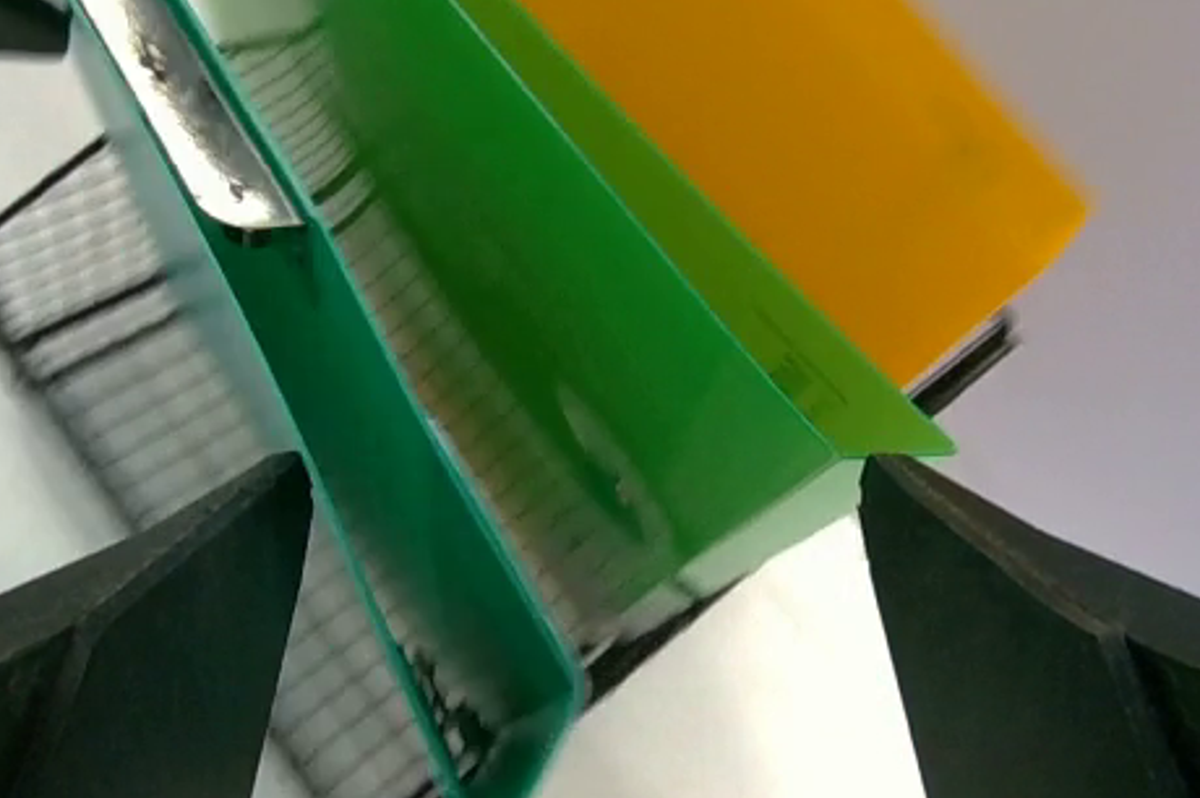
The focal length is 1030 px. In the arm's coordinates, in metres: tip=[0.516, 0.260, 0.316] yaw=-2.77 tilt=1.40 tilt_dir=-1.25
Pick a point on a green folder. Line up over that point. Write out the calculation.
Green folder: at (157, 95)
Going straight down, the gripper lands at: (341, 777)
Error right in the picture ≈ -0.067 m
Error up in the picture ≈ 0.044 m
Picture right, in the arm's axes = (cos(yaw), sin(yaw)) = (cos(-2.77), sin(-2.77)) = (-0.932, -0.363)
Picture up, in the arm's axes = (-sin(yaw), cos(yaw)) = (0.363, -0.932)
Move = error right · picture right + error up · picture up = -0.067 · (-0.932, -0.363) + 0.044 · (0.363, -0.932) = (0.078, -0.017) m
Target = tip + move = (0.516, 0.260) + (0.078, -0.017) = (0.594, 0.243) m
Length of the move = √(0.078² + (-0.017)²) = 0.080 m
Already lined up (within 0.02 m)? 0.080 ≥ 0.02, so no
